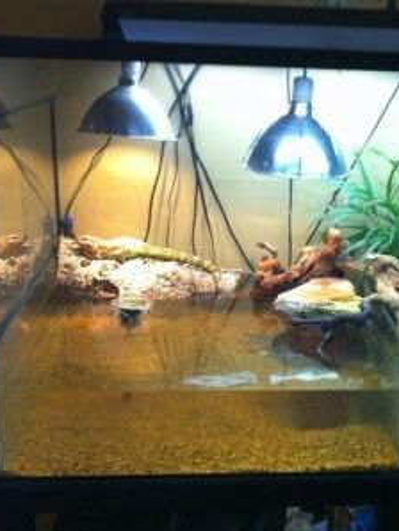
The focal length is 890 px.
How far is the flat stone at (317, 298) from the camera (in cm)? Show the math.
Endpoints: (274, 300), (361, 299)
True span ≈ 16.6 cm
Apparent span = √((361 − 274)² + (300 − 299)²) = 87 px
Distance = focal length × true span ÷ apparent span = 890 × 16.6 ÷ 87 = 169.8 cm
